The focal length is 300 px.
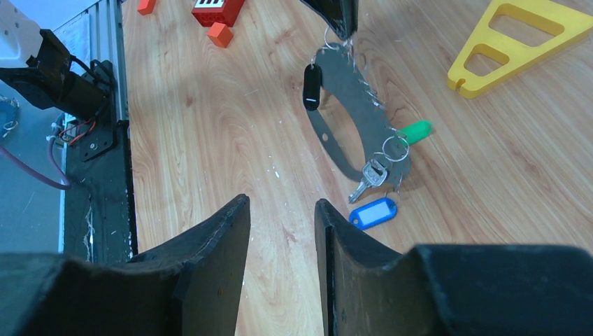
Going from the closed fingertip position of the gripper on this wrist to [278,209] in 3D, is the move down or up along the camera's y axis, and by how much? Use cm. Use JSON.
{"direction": "down", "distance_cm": 3.1}

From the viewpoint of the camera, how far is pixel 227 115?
16.50 inches

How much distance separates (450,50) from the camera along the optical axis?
13.28 inches

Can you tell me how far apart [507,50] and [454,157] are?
122 mm

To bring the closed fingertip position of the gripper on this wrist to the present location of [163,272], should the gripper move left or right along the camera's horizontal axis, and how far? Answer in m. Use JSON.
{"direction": "left", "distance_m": 0.018}

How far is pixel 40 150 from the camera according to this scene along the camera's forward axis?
1.764 feet

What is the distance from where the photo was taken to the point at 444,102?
0.320 metres

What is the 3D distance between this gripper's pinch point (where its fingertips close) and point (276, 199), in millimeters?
200

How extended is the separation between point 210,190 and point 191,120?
0.121 metres

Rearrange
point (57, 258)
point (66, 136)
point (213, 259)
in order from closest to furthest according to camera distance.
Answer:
point (57, 258) < point (213, 259) < point (66, 136)

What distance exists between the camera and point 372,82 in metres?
0.358

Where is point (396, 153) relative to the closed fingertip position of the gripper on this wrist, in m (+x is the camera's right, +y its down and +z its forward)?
(0.102, -0.030, 0.130)

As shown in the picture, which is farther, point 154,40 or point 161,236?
point 154,40

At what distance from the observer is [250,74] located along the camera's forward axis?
0.430 metres

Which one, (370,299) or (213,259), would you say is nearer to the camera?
(370,299)

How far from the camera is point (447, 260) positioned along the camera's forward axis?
0.033 metres

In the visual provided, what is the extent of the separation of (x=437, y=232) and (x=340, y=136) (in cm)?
14.3

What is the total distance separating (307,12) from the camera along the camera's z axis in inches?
17.09

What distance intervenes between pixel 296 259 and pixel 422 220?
0.132 meters

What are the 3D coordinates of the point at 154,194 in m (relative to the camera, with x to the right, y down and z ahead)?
(-0.192, 0.040, 0.414)

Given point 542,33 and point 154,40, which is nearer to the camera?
point 542,33

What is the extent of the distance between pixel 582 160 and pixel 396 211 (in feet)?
0.534

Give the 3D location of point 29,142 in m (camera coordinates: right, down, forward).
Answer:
(-0.498, -0.045, 0.559)

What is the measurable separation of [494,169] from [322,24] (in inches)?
11.15

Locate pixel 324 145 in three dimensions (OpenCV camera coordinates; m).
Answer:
(0.035, -0.023, 0.341)

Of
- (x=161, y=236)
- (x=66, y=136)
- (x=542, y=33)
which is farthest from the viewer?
(x=66, y=136)

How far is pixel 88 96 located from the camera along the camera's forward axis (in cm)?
47.9
